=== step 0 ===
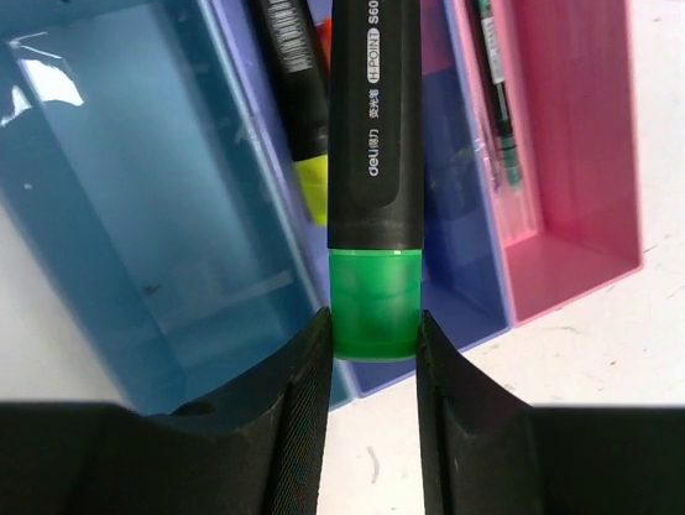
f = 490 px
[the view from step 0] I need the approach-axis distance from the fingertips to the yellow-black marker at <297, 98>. 4.0 inches
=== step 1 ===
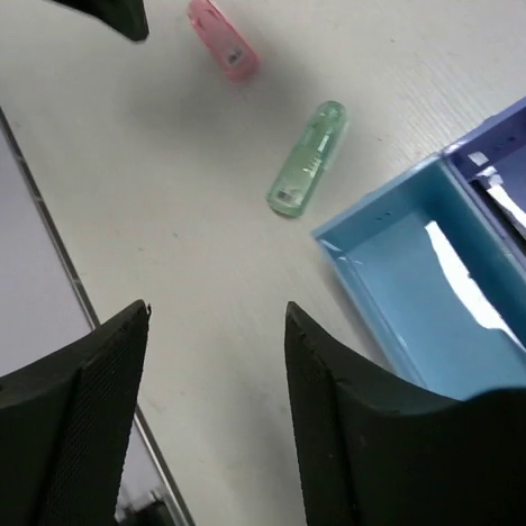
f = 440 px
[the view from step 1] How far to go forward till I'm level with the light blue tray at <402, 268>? 3.7 inches
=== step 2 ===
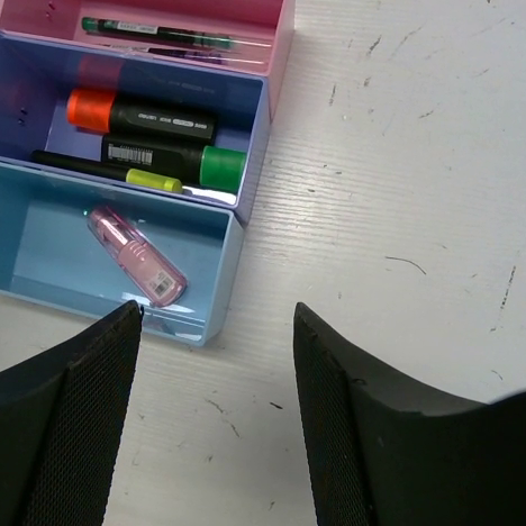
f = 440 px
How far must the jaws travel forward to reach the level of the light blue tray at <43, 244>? 5.1 inches
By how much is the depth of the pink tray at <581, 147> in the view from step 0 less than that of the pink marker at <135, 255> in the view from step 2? 2.5 inches
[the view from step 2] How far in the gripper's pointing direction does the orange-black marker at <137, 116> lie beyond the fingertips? 7.2 inches
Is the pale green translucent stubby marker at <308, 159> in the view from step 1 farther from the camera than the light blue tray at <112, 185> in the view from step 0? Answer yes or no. yes
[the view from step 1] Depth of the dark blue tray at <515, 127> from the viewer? 8.7 inches
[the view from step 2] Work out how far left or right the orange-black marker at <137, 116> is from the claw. left 2.4 inches
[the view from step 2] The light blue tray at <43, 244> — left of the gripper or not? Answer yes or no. yes
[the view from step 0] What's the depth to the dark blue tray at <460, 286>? 9.5 inches
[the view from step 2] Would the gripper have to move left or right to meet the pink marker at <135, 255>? left
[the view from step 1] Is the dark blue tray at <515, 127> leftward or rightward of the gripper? right
